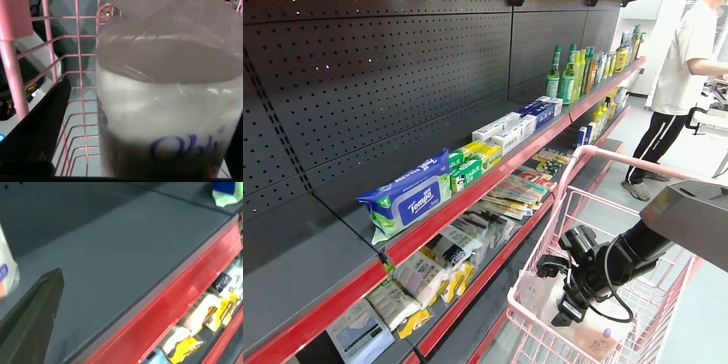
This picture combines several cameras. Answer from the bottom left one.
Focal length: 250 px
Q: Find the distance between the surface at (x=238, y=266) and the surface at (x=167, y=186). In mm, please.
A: ~487 millimeters
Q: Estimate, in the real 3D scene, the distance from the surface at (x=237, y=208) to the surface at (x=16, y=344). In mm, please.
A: ~346 millimeters
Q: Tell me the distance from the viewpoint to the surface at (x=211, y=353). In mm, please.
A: ~658 millimeters
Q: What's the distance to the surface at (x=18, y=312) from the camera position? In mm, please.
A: ~101 millimeters
